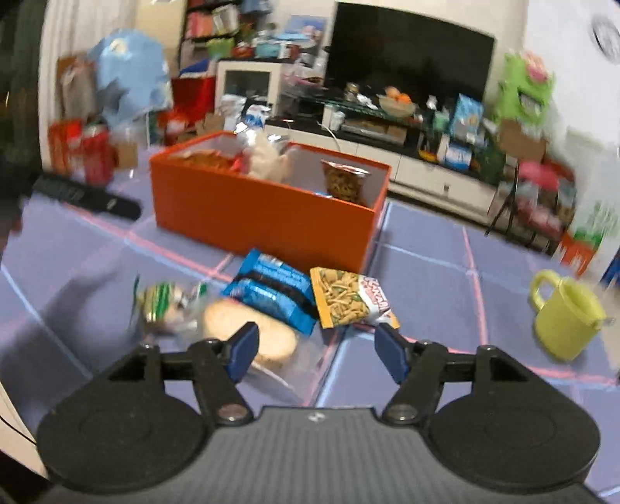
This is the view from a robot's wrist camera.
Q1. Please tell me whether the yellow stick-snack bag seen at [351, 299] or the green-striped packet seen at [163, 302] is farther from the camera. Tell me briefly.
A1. The yellow stick-snack bag is more distant.

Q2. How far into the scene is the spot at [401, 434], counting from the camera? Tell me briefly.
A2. Roughly 4.9 cm from the viewpoint.

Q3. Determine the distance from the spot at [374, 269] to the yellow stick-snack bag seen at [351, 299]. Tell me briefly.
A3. About 10.2 cm apart.

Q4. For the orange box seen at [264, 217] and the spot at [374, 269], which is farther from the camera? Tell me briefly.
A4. The more distant is the spot at [374, 269].

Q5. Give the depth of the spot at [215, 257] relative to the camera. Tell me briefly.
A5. Somewhere near 33.2 cm.

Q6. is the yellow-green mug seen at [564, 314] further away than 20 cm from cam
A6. Yes.

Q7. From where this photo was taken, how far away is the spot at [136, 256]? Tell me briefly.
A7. The depth is 31.0 cm.

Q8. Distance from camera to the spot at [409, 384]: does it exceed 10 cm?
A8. No.

